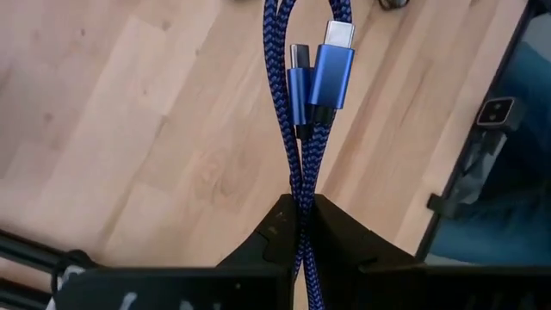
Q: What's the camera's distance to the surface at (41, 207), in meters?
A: Approximately 0.351m.
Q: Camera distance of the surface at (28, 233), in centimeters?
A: The depth is 34.9cm.
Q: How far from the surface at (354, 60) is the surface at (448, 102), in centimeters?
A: My estimate is 17.5cm.
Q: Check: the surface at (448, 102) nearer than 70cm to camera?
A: Yes
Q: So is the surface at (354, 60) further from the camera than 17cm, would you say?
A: Yes
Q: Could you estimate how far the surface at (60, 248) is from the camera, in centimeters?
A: 35.6cm or so.
